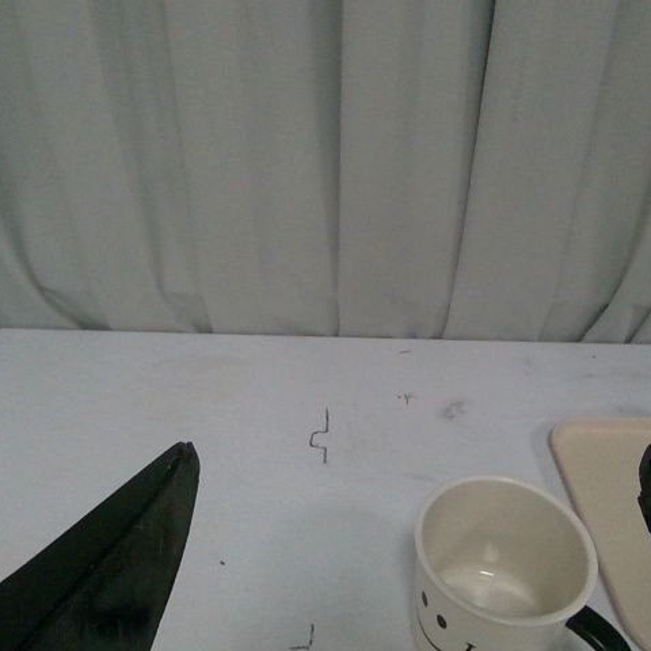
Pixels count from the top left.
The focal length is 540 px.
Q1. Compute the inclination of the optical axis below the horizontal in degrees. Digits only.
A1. 29

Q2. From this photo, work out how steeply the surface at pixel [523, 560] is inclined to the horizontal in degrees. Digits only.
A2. 84

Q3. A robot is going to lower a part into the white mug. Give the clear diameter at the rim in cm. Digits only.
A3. 8.6

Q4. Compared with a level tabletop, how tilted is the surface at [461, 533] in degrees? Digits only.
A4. 84

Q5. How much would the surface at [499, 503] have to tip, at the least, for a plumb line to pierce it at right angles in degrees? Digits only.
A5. 85

